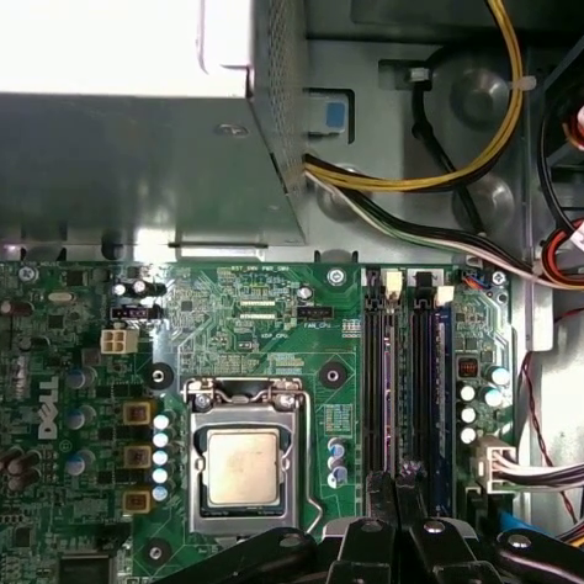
Which way should the camera turn, left or right, for the white logo to leave the frame before whatever is at the centre of the current view does? right
If the white logo and the square silver processor socket swapped places, which one would move leftward in the picture, the white logo or the square silver processor socket? the square silver processor socket
Cutting the print down the middle and keeping only the left piece, would you still have most of the green motherboard at <120, 372>? yes
Sorting detections by x ascending, would the green motherboard at <120, 372> come before or after an object sitting exactly at the image centre? before
